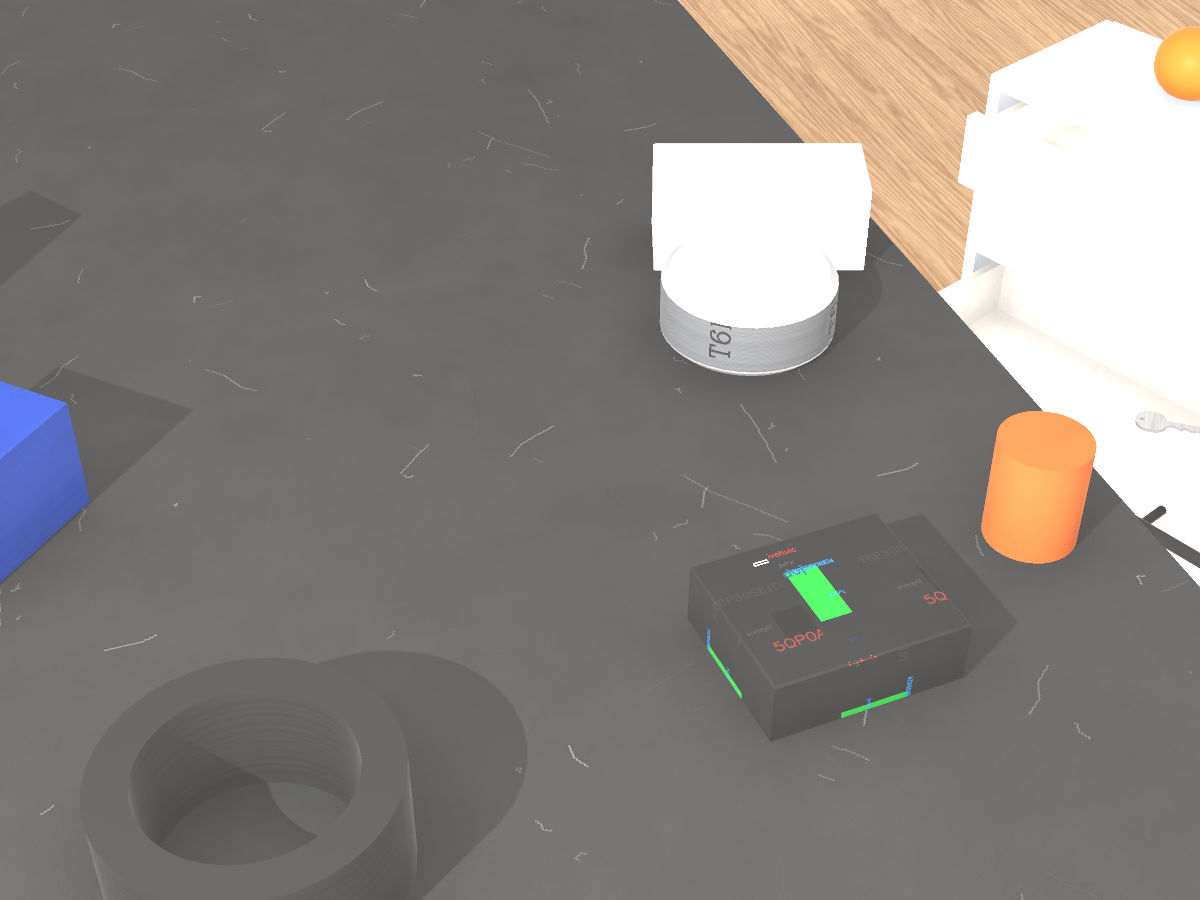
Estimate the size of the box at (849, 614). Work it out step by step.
Actual size ≈ 9.0 cm
Opposite edges: (715, 659), (937, 586)
Apparent size = √((937 - 715)² + (659 - 586)²) = 234 px
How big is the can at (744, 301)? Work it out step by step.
Actual size ≈ 8.3 cm
Opposite edges: (660, 301), (836, 301)
Apparent size = 836 - 660 = 176 px
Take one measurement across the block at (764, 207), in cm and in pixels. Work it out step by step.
Actual size ≈ 10.9 cm
Opposite edges: (652, 207), (870, 207)
Apparent size = 870 - 652 = 218 px
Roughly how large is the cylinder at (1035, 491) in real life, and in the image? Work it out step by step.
Actual size ≈ 6.3 cm
Opposite edges: (1022, 561), (1052, 412)
Apparent size = √((1052 - 1022)² + (561 - 412)²) = 152 px
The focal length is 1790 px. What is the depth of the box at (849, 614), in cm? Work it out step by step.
Depth = focal length × actual size / apparent size = 1790 × 9.0 / 234 = 68.8 cm
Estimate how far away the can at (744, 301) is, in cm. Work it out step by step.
Depth = focal length × actual size / apparent size = 1790 × 8.3 / 176 = 84.4 cm
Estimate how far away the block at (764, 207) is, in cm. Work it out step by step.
Depth = focal length × actual size / apparent size = 1790 × 10.9 / 218 = 89.5 cm
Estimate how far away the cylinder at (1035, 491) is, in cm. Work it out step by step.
Depth = focal length × actual size / apparent size = 1790 × 6.3 / 152 = 74.2 cm
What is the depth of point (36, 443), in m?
0.727
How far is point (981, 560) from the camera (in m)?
0.742
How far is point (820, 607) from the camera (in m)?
0.678
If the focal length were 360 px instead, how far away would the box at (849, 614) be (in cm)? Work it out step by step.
Depth = focal length × actual size / apparent size = 360 × 9.0 / 234 = 13.8 cm
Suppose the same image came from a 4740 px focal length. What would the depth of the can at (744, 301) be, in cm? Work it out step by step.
Depth = focal length × actual size / apparent size = 4740 × 8.3 / 176 = 223.5 cm
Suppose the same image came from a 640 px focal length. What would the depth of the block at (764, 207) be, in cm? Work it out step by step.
Depth = focal length × actual size / apparent size = 640 × 10.9 / 218 = 32.0 cm
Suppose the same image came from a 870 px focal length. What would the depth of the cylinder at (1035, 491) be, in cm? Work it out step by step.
Depth = focal length × actual size / apparent size = 870 × 6.3 / 152 = 36.1 cm
